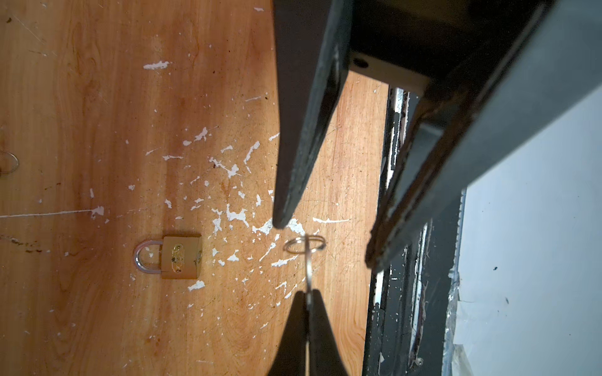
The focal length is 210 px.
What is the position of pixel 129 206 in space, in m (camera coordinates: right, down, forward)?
(-0.212, 0.028, 0.253)

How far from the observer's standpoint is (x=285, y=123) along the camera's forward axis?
2.45 inches

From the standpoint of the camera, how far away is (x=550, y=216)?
333mm

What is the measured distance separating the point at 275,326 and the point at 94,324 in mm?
215

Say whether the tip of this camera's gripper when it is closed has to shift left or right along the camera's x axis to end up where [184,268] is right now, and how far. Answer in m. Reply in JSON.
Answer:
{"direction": "left", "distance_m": 0.142}

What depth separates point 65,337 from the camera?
0.248 metres

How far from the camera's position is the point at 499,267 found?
0.324m

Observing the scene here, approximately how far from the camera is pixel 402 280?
30.5cm

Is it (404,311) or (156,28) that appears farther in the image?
(404,311)

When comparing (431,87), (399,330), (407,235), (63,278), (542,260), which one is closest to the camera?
(407,235)

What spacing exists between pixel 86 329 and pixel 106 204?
0.141 m

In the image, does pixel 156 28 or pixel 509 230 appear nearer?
pixel 156 28

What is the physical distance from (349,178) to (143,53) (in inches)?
11.40

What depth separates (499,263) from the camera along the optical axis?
0.323m

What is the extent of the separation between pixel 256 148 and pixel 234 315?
0.204 meters

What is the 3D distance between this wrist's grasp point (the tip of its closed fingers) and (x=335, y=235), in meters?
0.198

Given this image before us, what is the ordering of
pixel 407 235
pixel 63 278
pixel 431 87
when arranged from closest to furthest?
pixel 407 235 → pixel 431 87 → pixel 63 278

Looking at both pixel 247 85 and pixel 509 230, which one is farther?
pixel 509 230

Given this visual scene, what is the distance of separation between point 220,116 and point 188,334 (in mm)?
260

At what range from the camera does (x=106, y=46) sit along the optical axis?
9.63 inches

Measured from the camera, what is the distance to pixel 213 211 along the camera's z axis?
0.266 meters

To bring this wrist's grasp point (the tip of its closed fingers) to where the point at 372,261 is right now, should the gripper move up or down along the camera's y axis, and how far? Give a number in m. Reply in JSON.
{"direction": "up", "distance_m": 0.024}

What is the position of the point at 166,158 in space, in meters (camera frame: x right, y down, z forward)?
(-0.170, -0.025, 0.257)

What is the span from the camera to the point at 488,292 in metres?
0.322

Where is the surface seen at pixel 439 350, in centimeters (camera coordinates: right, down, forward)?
(19.7, 23.6, 31.2)

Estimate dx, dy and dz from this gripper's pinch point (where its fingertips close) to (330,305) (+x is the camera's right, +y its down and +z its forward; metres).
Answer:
(0.034, 0.110, 0.196)

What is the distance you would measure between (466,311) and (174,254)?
415mm
